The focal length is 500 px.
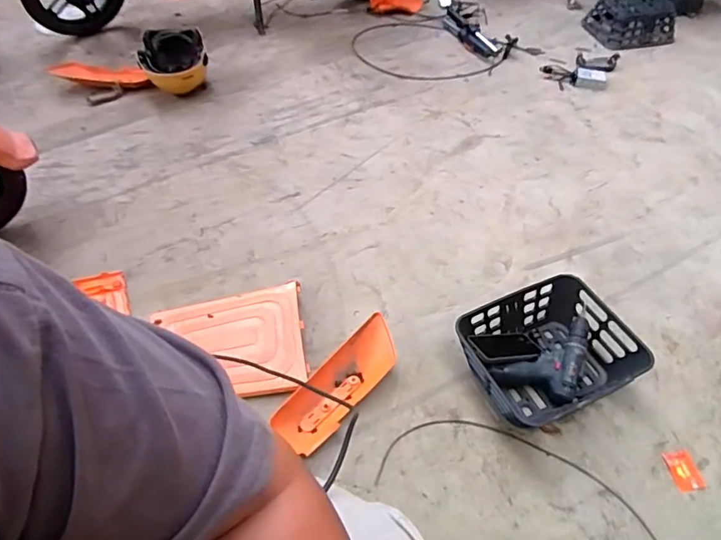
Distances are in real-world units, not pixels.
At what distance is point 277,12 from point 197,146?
896mm

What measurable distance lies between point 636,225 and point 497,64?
32.66 inches

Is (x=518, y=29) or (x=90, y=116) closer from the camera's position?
(x=90, y=116)

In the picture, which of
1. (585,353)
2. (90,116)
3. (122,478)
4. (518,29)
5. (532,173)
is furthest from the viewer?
(518,29)

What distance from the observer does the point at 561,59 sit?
177.0 cm

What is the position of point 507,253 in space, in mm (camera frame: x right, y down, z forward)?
(362, -38, 1208)

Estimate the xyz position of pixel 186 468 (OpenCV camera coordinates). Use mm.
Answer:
(-90, 104, 255)

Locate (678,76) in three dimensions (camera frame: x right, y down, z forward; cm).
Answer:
(110.5, -67.0, 172.5)

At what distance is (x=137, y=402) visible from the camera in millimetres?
232

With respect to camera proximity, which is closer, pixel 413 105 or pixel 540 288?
pixel 540 288

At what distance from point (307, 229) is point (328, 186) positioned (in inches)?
6.52

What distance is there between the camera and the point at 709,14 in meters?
2.054

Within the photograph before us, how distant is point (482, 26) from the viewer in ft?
6.443

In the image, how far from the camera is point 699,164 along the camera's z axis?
1.415 m

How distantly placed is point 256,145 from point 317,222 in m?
0.364

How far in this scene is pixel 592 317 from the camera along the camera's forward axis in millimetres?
1014

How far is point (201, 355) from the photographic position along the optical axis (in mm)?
300

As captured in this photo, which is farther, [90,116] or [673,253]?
[90,116]

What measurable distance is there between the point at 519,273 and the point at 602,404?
349mm

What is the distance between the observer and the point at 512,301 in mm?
1009

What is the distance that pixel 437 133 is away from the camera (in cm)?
150.7

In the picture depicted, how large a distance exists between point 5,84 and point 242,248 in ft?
3.493

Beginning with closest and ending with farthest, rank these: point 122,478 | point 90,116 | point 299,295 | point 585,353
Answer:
1. point 122,478
2. point 585,353
3. point 299,295
4. point 90,116
